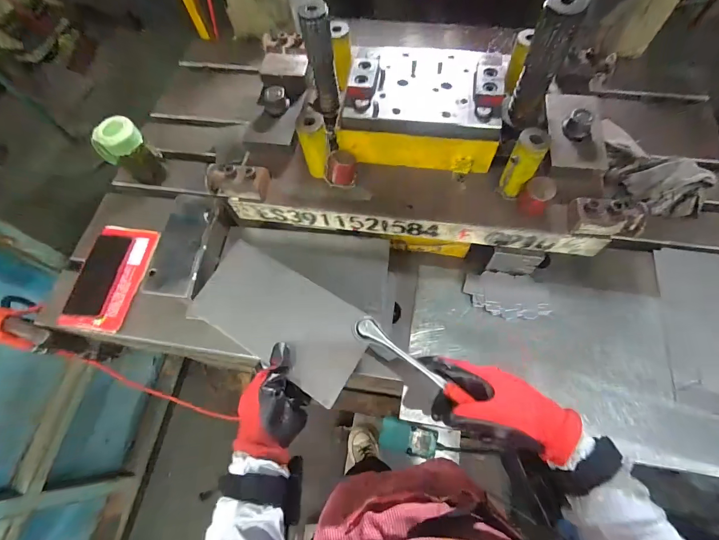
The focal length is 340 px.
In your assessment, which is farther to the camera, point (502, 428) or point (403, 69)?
point (403, 69)

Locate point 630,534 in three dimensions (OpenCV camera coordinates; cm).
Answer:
(23.4, 22.8, 28.7)

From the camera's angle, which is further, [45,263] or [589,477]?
[45,263]

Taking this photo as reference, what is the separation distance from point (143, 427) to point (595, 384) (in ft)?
4.95

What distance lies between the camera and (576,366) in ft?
1.74

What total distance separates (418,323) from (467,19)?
5.584 feet

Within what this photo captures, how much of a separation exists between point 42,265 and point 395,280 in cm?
87.8

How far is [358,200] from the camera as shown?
550mm

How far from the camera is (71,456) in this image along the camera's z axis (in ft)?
3.43

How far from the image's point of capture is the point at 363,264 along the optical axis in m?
0.55

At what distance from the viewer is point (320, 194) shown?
22.06 inches

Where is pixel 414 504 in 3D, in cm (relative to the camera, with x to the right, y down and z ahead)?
(7.0, 29.6, 43.2)

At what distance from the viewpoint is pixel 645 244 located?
24.42 inches

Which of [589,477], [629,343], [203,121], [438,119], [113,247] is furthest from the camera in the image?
[203,121]

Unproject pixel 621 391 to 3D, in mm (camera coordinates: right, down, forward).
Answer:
(402, 187, 512)

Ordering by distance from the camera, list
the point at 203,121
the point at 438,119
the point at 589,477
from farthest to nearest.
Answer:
the point at 203,121
the point at 438,119
the point at 589,477

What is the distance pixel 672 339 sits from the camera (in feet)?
1.76

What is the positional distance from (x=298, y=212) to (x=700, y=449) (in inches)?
26.79

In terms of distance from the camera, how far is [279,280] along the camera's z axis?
49.7cm

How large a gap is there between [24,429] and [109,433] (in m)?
0.30

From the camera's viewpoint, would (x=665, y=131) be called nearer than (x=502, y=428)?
No

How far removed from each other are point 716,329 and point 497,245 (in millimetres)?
377

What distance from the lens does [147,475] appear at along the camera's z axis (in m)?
1.33
